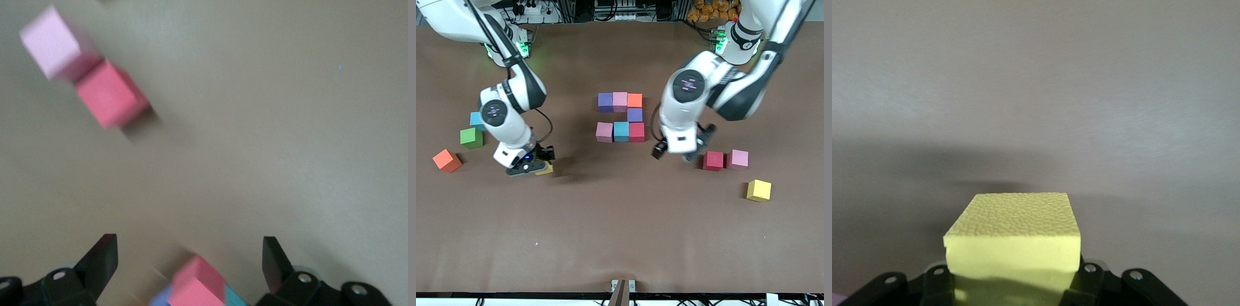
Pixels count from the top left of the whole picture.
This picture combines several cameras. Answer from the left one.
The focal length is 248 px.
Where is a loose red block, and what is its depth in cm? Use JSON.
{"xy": [111, 94], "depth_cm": 31.5}
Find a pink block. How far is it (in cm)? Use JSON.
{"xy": [55, 43], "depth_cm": 30.9}
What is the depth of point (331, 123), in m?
0.360
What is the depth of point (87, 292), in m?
0.087
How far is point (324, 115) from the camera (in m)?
0.359
